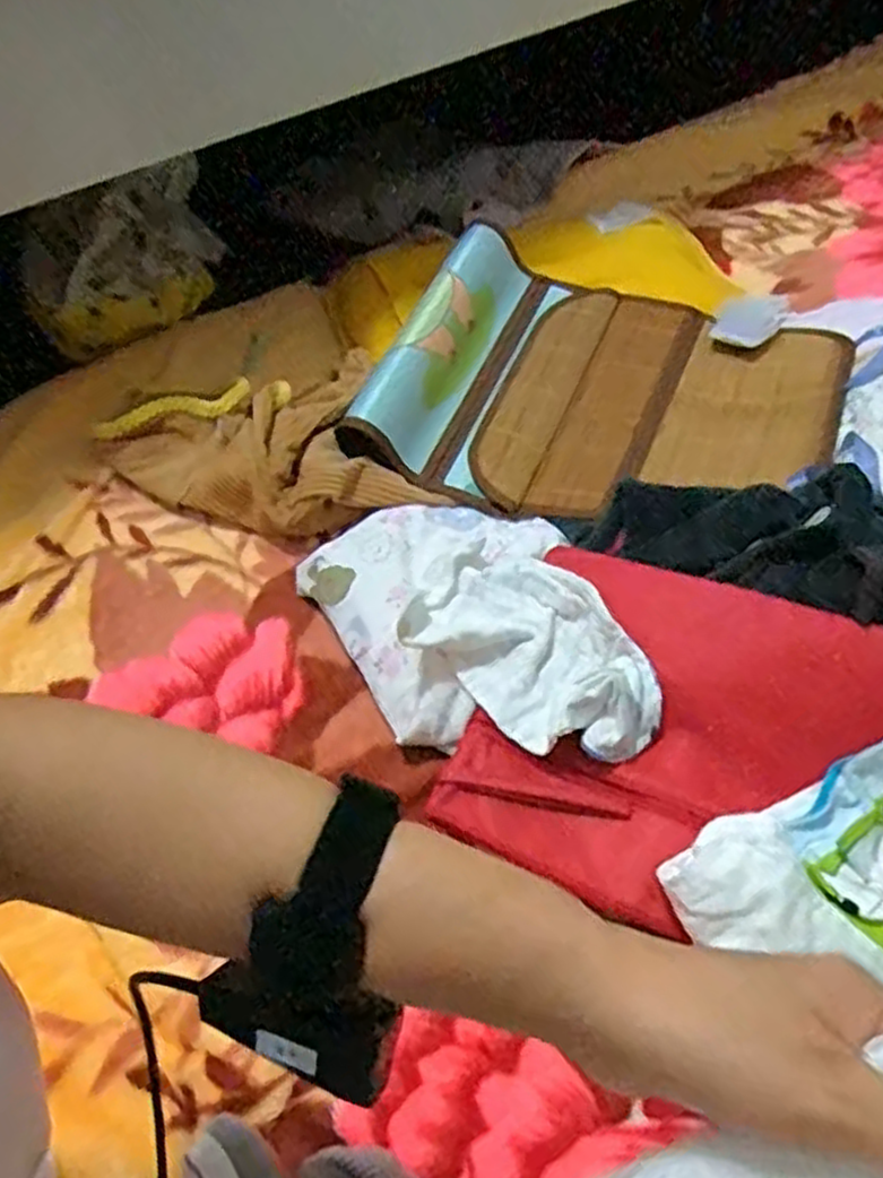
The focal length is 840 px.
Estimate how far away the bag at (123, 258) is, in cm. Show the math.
Endpoints: (29, 311), (224, 242)
Physical size ≈ 23.8 cm
Size in the image = sqrt((224 - 29)^2 + (311 - 242)^2) = 207 px
Depth = focal length * physical size / size in the image = 840 * 23.8 / 207 = 96.6 cm
